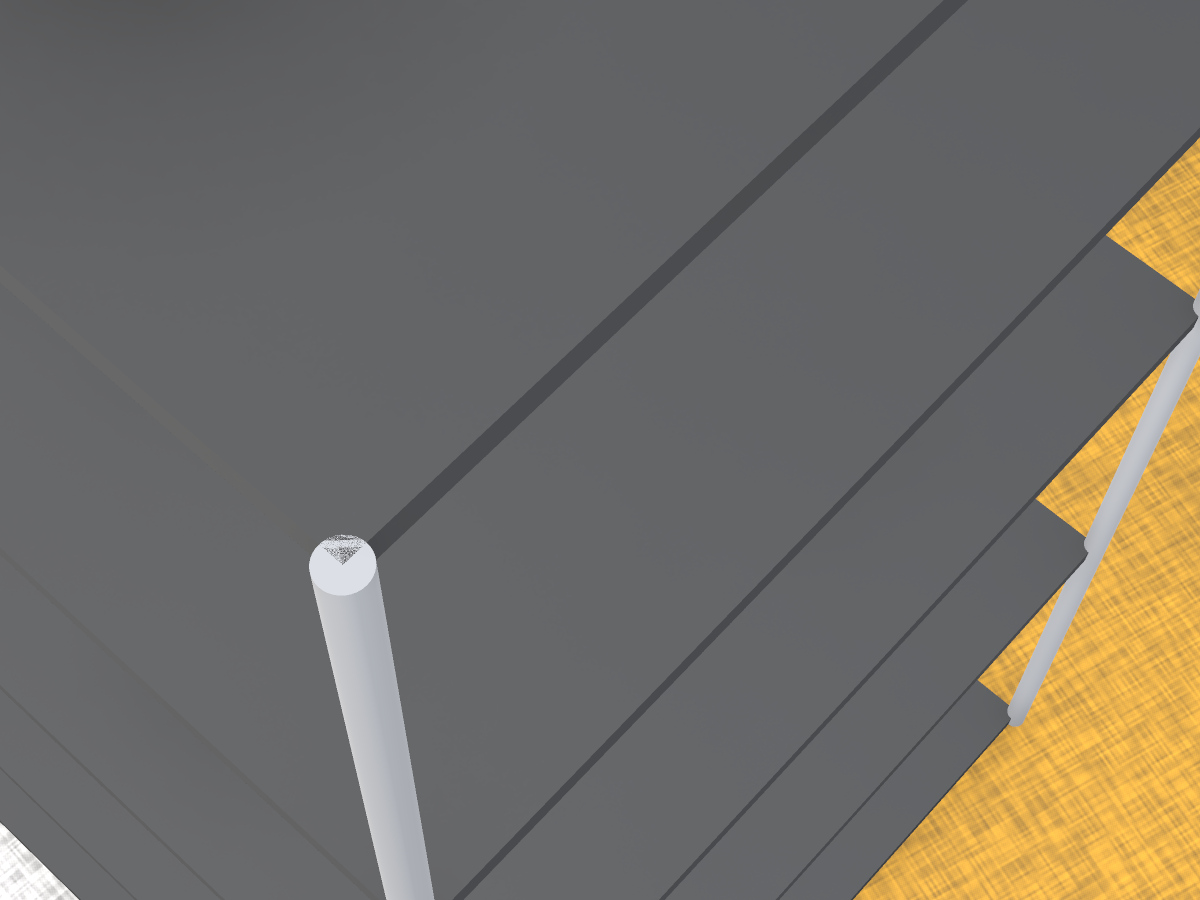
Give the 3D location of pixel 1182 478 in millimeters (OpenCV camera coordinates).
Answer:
(254, 12, 1025)

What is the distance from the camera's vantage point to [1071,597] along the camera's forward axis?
0.854m

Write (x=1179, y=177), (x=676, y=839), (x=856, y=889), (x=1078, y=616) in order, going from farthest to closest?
1. (x=1179, y=177)
2. (x=1078, y=616)
3. (x=856, y=889)
4. (x=676, y=839)

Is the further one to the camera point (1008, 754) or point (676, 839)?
point (1008, 754)

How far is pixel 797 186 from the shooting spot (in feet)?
1.652

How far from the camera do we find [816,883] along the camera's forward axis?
36.66 inches

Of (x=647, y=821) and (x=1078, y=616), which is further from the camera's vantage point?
(x=1078, y=616)

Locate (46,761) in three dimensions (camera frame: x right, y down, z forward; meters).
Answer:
(-0.184, 0.103, 0.781)

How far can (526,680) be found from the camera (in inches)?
17.74

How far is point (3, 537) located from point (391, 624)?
0.260 feet

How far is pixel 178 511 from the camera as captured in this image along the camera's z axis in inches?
18.36

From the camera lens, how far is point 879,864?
935mm

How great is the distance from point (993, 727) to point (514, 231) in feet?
2.273

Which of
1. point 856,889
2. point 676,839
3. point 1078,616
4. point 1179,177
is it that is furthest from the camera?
point 1179,177

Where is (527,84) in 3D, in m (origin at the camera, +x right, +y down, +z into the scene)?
(-0.010, -0.049, 0.317)

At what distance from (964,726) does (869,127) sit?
1.626ft

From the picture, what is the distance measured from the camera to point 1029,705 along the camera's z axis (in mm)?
950

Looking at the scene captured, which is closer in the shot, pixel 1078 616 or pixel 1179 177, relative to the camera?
pixel 1078 616

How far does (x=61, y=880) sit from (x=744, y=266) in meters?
0.539

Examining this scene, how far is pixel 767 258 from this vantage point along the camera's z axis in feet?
1.624

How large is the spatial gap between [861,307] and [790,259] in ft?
0.061

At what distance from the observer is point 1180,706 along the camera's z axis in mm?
976

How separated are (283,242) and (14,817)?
685mm
